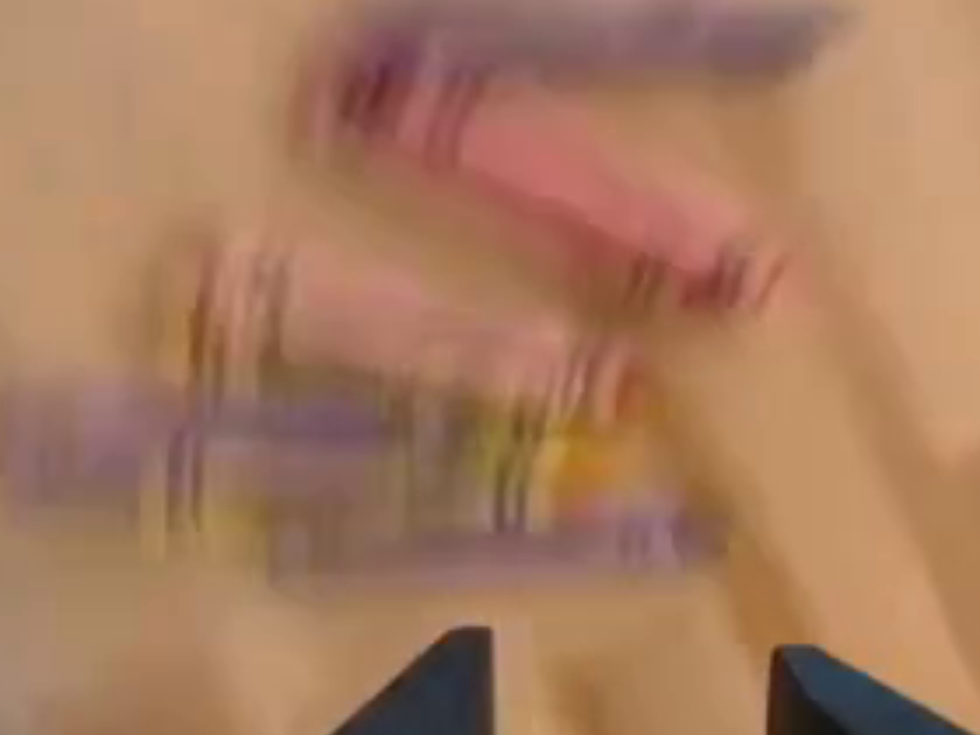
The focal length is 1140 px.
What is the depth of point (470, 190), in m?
0.21
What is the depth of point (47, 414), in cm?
20.5
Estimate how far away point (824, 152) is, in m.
0.23
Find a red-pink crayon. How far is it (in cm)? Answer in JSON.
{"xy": [474, 124], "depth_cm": 20.7}
